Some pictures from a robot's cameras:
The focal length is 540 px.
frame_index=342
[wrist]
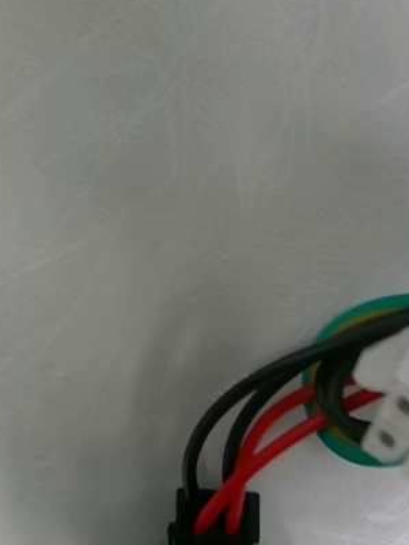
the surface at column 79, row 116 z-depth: 2.9 in
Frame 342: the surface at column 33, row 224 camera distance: 3.0 in
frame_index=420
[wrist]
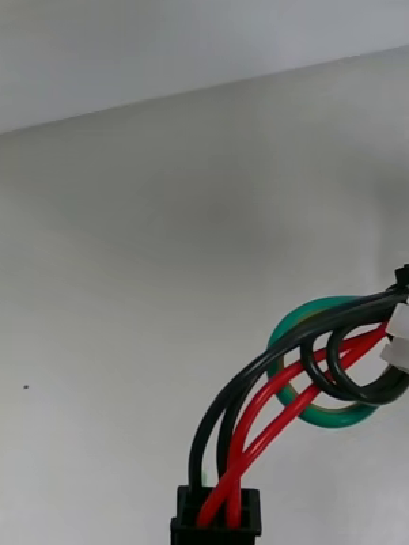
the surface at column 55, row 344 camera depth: 8.8 in
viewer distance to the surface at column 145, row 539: 8.4 in
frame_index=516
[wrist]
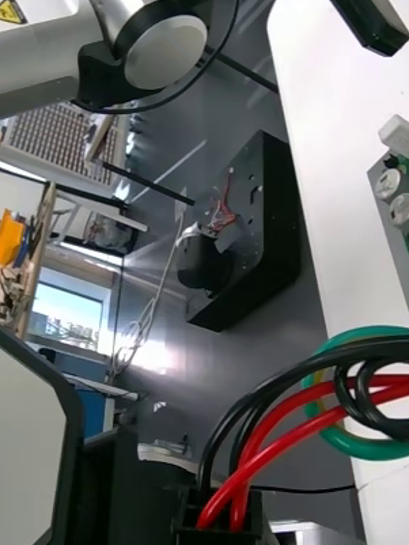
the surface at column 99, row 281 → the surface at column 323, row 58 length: 135.9 in
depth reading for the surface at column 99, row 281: 160.3 in
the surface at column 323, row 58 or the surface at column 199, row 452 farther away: the surface at column 199, row 452
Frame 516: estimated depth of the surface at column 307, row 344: 69.8 in
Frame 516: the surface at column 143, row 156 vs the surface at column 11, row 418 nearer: the surface at column 11, row 418
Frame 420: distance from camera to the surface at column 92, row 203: 8.9 in
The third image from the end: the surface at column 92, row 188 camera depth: 3.0 in
